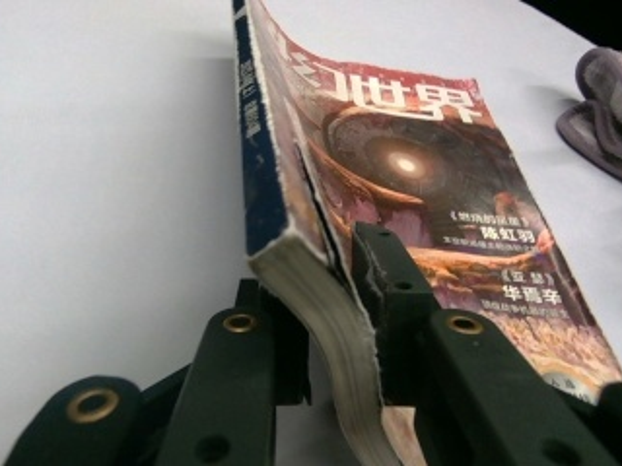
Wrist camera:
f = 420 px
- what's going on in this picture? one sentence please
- a black robot gripper is holding a worn chinese magazine by its front cover and pages over a white surface, with some grey fabric off to the right.
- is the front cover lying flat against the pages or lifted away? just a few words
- lifted away from the pages
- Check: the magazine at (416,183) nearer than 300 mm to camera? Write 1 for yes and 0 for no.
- 1
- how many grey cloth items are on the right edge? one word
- one
